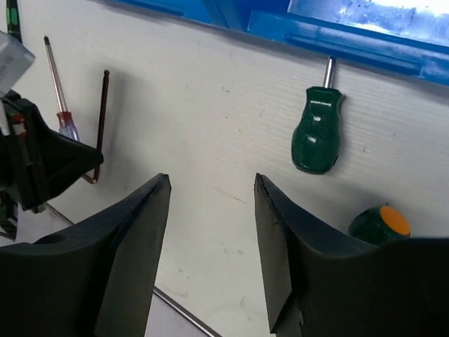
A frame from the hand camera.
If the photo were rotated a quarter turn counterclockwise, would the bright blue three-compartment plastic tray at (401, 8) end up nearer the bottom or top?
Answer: Top
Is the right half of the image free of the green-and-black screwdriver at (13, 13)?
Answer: Yes
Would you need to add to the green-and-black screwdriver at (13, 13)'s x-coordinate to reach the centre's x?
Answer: Yes
